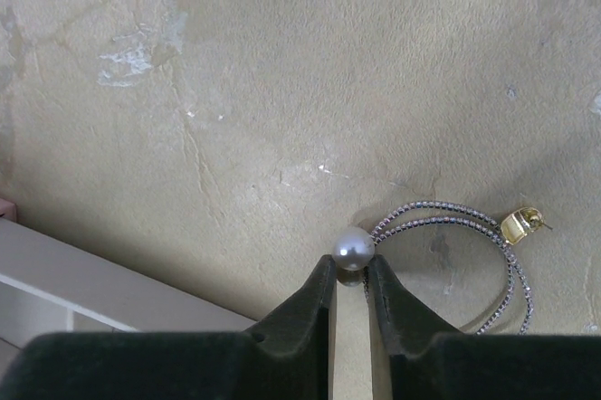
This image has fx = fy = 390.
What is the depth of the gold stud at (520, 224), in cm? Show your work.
True size ≈ 1.4 cm
Edge pixels: (503, 232), (541, 216)
Apparent size = √((541 − 503)² + (232 − 216)²) = 41 px
Depth = focal length × true size ÷ apparent size = 390 × 1.4 ÷ 41 = 13.3 cm
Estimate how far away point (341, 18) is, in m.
0.122
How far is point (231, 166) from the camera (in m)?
0.148
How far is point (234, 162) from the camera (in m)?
0.147
